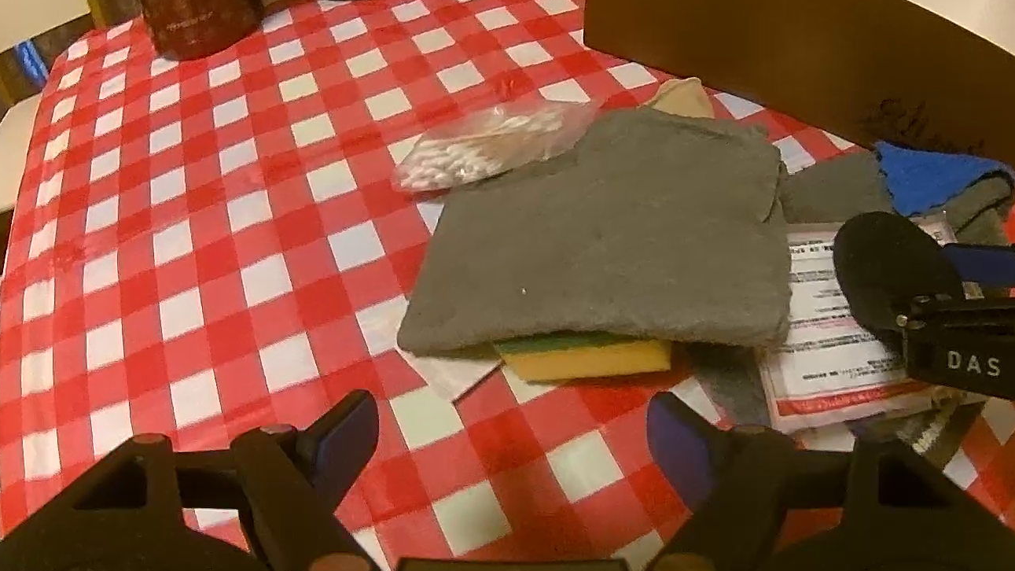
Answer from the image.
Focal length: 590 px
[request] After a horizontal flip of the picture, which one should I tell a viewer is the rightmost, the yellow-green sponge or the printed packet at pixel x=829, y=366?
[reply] the yellow-green sponge
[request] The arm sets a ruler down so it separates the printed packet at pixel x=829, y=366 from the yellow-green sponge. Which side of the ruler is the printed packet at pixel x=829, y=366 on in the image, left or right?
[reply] right
